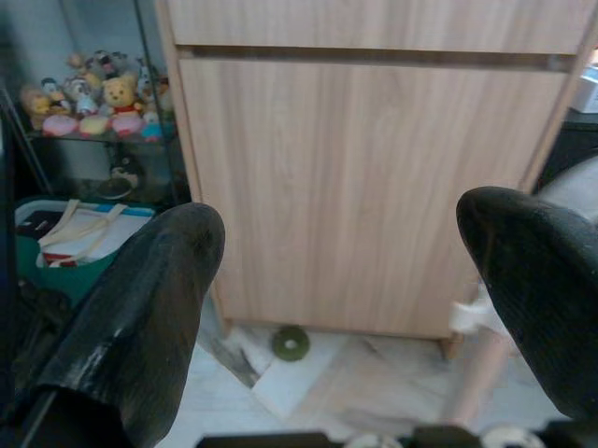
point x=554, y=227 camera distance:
7.0 centimetres.
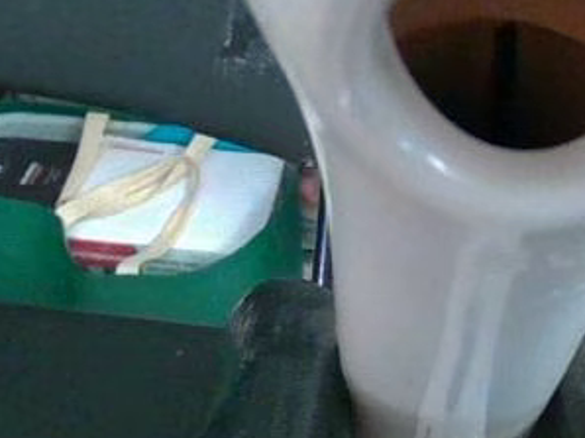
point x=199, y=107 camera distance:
35.9 centimetres.
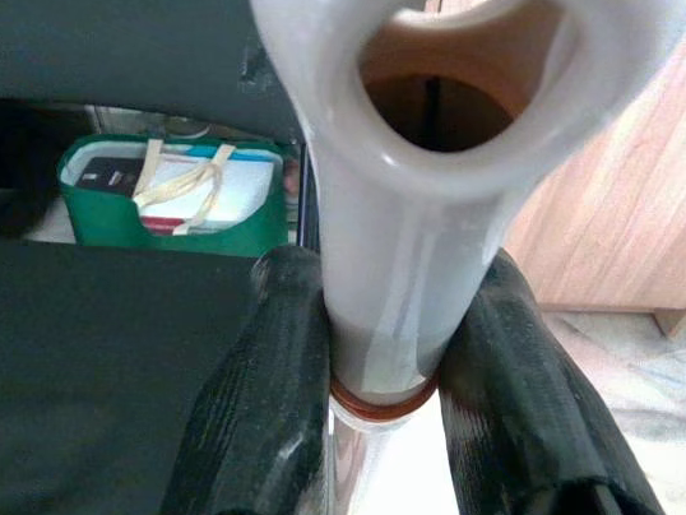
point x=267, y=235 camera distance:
86.1 centimetres.
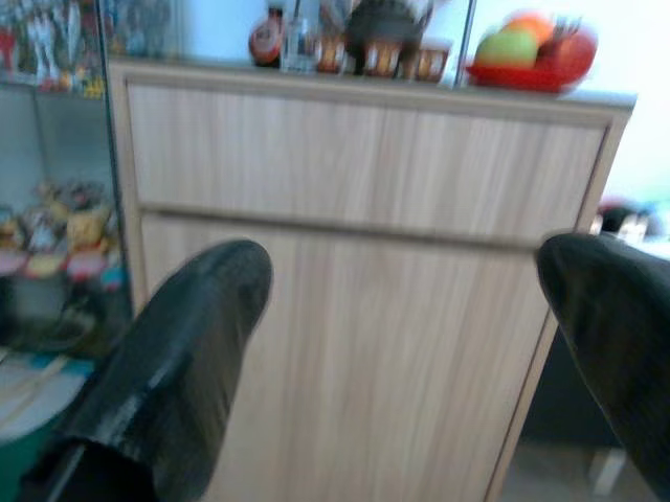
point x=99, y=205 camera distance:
104.5 centimetres.
